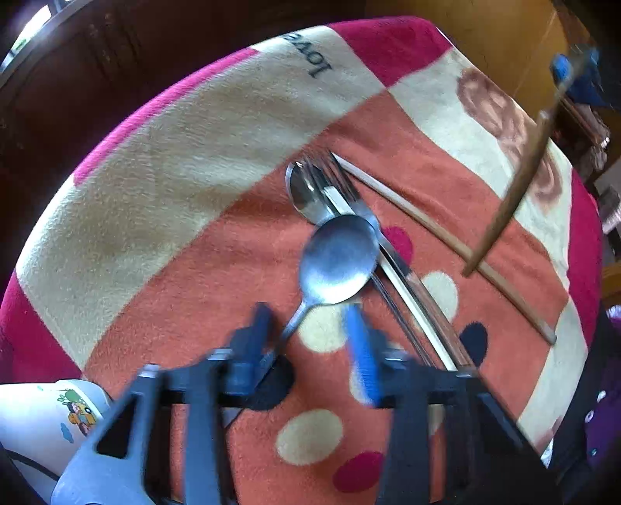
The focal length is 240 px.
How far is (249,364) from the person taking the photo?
0.079 m

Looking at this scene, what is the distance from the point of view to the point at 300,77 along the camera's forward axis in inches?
5.57

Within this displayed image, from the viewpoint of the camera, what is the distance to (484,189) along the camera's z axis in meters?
0.151

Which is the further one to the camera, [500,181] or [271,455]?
[500,181]

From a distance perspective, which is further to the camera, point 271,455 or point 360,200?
point 360,200

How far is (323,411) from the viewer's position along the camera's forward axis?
10.8cm

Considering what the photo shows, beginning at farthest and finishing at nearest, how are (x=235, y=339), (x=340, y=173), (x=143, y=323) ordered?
(x=340, y=173), (x=143, y=323), (x=235, y=339)

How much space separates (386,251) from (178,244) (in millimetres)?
122

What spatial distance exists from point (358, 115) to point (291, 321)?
15.2cm

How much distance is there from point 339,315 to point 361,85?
0.583 feet

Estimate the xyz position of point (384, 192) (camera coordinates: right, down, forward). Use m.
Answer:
(0.050, -0.040, 0.144)

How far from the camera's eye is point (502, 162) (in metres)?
0.163

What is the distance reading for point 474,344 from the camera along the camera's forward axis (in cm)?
11.6

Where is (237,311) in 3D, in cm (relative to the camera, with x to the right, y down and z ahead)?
(-3.8, 3.1, 12.4)

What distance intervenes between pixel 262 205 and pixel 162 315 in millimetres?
89

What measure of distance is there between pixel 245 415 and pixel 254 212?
0.116m

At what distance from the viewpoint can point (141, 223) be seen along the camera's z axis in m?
0.117

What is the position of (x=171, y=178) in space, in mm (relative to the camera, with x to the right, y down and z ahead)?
(-80, -45, 121)

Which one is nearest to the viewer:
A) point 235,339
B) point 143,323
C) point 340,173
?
point 235,339

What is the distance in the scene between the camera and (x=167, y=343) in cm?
11.6

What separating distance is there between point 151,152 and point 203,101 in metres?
0.047

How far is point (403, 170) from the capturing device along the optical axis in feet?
0.504

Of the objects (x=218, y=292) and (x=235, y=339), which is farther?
(x=218, y=292)
